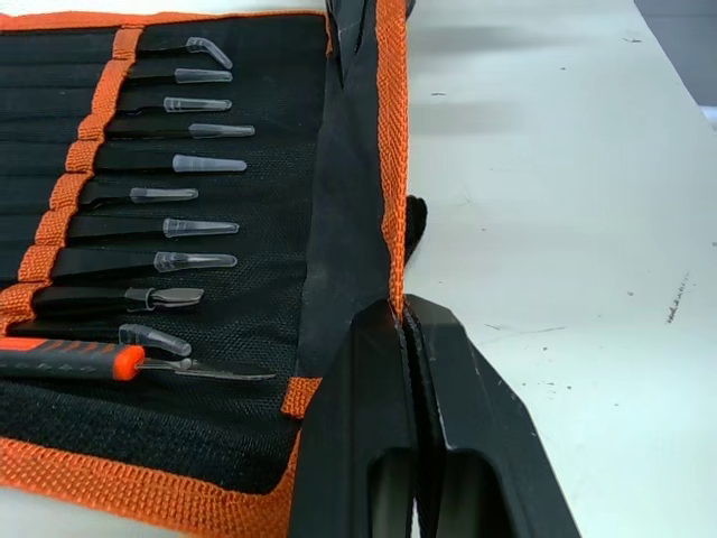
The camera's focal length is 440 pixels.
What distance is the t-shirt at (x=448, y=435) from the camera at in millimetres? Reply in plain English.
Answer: I can't tell, because I don't see any t-shirt.
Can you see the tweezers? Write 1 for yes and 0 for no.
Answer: 1
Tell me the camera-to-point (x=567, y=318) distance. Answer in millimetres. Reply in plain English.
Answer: 135 millimetres from the camera.
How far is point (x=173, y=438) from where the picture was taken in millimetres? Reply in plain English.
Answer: 100 millimetres.
